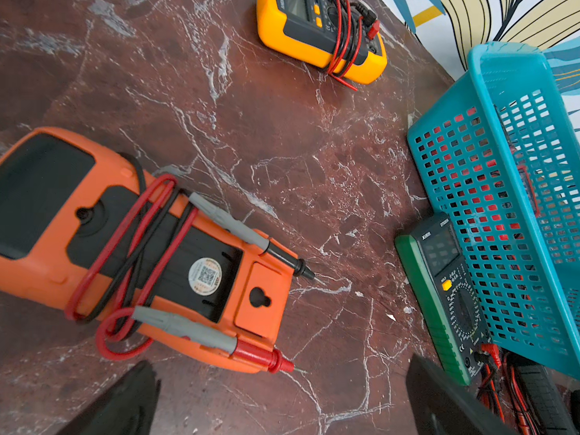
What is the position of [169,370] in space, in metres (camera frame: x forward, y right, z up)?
(0.167, -0.078, -0.093)

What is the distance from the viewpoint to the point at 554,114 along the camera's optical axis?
0.393 m

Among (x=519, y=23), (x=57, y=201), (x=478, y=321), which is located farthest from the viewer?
(x=519, y=23)

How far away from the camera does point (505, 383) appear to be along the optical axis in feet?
1.205

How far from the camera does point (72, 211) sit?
0.121 metres

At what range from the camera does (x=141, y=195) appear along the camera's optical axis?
0.441 feet

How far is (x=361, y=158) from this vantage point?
30.4 cm

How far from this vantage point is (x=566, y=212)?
0.416 meters

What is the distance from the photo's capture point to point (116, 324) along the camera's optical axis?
126 mm

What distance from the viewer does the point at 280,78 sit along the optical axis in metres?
0.265

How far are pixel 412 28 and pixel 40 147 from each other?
53.1cm

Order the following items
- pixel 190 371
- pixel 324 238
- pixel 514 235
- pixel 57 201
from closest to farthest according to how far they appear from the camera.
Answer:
pixel 57 201, pixel 190 371, pixel 324 238, pixel 514 235

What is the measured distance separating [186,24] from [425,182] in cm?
31.3

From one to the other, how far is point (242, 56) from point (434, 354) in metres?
0.362

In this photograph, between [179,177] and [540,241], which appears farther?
[540,241]

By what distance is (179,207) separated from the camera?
15.1cm

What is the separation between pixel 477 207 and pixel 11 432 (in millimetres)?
405

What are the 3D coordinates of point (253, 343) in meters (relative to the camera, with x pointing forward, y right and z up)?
(0.154, -0.022, -0.070)

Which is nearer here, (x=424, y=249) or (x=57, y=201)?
(x=57, y=201)

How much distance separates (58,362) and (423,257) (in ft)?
1.019

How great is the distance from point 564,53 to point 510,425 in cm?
53.1

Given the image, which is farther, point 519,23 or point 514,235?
point 519,23

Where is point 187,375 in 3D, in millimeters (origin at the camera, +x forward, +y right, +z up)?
(172, -68, -99)
